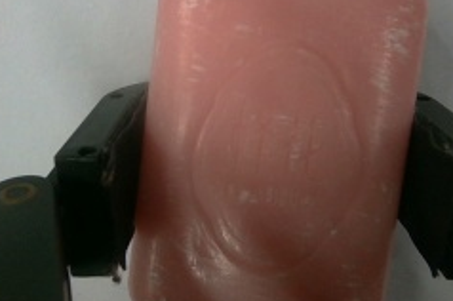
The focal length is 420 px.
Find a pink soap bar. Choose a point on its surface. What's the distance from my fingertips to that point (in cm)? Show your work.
Where the fingertips would meet: pixel (254, 121), depth ≈ 11.2 cm
Pink soap bar: pixel (292, 33), depth ≈ 6.8 cm
Ahead = object depth - fingertip depth = 6.8 - 11.2 = -4.4 cm
Right of the fingertips ≈ 0.3 cm
Down from the fingertips ≈ -1.7 cm
Total distance = √(ahead² + right² + down²) = √((-4.4)² + 0.3² + (-1.7)²) = 4.7 cm
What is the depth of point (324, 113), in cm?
6.8
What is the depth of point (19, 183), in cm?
6.4
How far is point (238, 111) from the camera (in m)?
0.07
